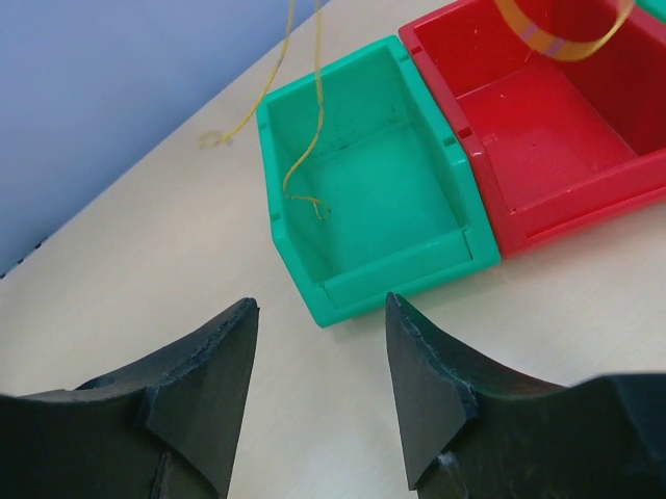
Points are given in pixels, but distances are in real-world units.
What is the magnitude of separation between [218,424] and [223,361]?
0.047 ft

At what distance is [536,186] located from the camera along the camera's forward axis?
0.918ft

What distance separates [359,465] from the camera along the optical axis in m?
0.241

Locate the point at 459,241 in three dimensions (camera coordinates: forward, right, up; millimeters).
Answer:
(238, 72, 6)

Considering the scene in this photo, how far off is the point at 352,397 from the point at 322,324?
0.051 m

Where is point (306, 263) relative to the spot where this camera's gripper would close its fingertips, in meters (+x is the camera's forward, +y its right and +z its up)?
(0.103, -0.012, 0.012)

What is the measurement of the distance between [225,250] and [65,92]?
0.993 feet

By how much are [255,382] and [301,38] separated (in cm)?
40.8

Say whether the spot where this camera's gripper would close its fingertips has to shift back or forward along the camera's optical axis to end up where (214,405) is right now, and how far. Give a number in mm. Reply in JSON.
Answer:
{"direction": "back", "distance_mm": 56}

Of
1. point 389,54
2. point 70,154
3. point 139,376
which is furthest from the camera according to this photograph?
point 70,154

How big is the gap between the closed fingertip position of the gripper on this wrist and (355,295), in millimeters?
105

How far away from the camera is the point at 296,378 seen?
284 millimetres

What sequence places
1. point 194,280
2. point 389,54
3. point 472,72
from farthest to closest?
point 194,280, point 472,72, point 389,54

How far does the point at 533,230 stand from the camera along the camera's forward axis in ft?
0.763

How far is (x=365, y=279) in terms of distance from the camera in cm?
24.9

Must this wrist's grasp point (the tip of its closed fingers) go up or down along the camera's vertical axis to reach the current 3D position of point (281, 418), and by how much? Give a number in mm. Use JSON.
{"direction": "down", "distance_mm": 92}

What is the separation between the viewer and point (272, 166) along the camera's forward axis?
0.898 ft

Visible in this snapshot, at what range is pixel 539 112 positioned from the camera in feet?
1.008

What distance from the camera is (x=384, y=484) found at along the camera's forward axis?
231mm

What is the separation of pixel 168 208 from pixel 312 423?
0.928 feet

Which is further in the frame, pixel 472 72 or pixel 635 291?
pixel 472 72

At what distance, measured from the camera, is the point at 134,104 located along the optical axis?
1.701ft

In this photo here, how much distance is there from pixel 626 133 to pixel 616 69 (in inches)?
1.63

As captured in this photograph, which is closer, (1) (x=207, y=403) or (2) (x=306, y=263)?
(1) (x=207, y=403)

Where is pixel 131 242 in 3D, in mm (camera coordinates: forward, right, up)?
(430, -214, 10)

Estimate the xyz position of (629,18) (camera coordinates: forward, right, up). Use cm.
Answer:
(22.8, 16.4, 13.1)

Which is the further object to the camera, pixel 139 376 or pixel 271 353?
pixel 271 353
